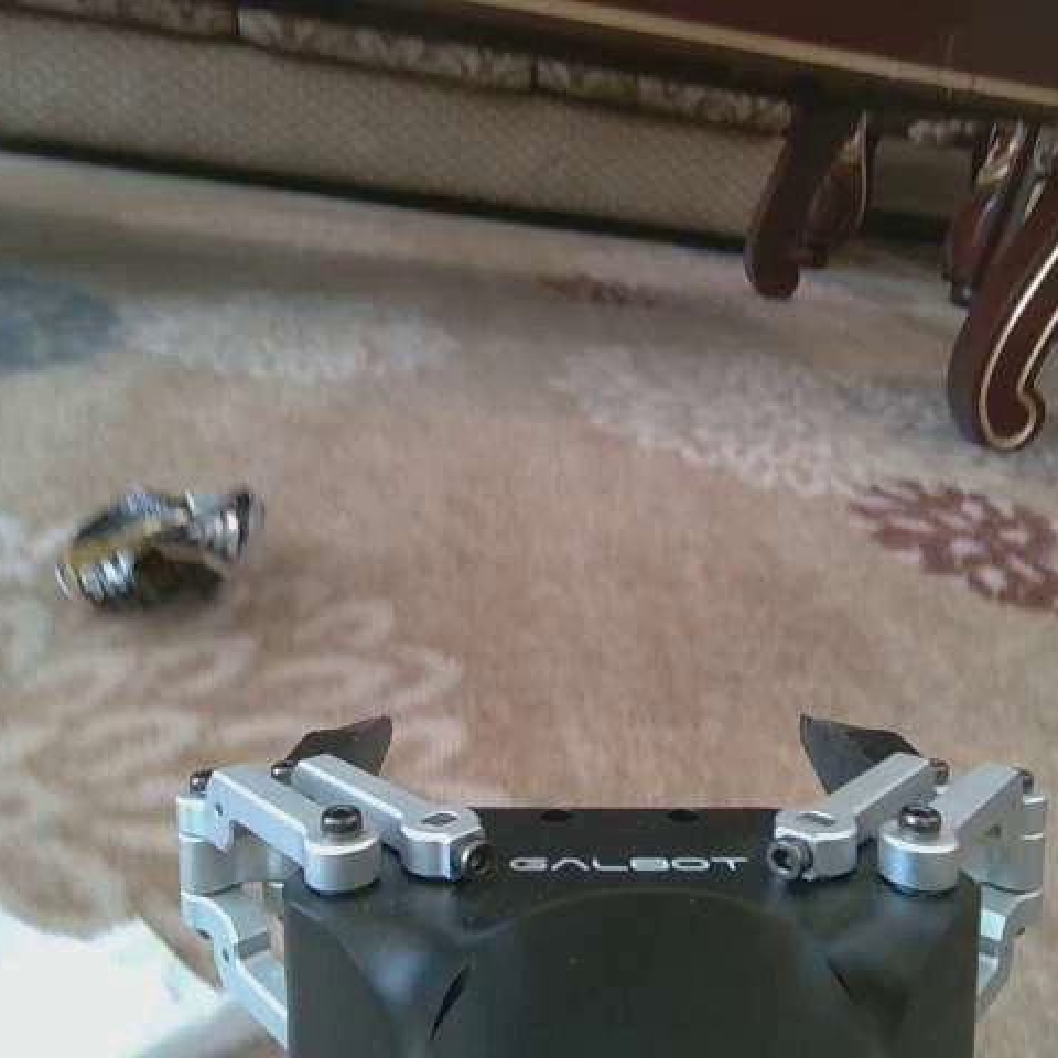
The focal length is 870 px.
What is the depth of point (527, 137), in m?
1.717
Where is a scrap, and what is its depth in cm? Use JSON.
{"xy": [155, 549], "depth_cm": 39.0}
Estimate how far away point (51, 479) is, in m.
0.525
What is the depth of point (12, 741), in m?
0.331
